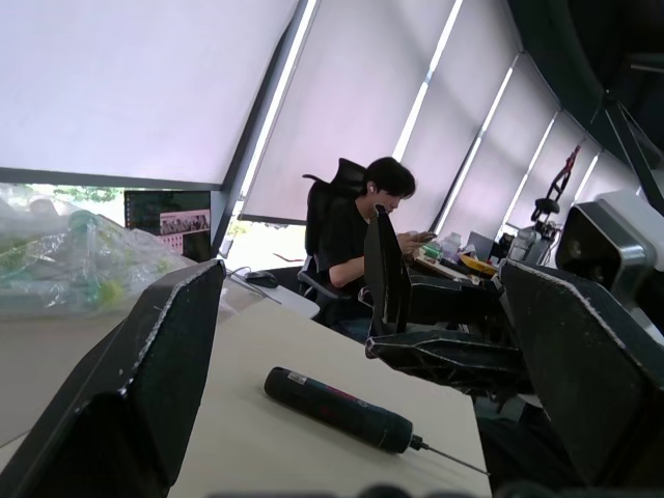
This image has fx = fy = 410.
depth of the electric screwdriver seen at (x=338, y=411)	0.457 m
nearer the camera, point (x=129, y=131) or point (x=181, y=292)	point (x=181, y=292)
estimated depth of point (x=300, y=383)	0.467 m
spatial distance the electric screwdriver seen at (x=338, y=411) to point (x=176, y=212)	0.762 m
estimated 3D distance, point (x=581, y=444) to point (x=228, y=314)	0.594 m
point (x=228, y=314) z-depth	0.626 m
